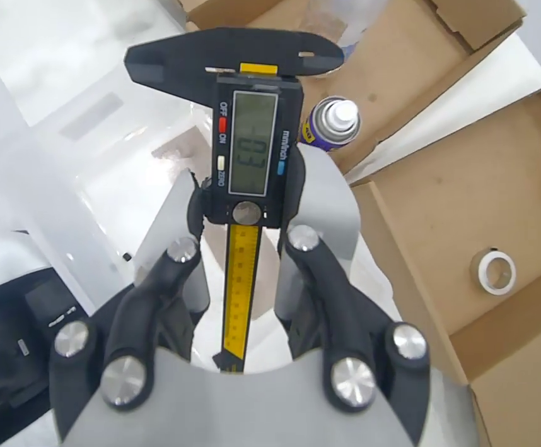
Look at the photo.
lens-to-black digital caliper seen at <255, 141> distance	10.9 centimetres
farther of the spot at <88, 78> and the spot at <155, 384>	The spot at <88, 78>
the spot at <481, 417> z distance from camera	30.4 centimetres
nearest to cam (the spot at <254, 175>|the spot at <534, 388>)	The spot at <254, 175>
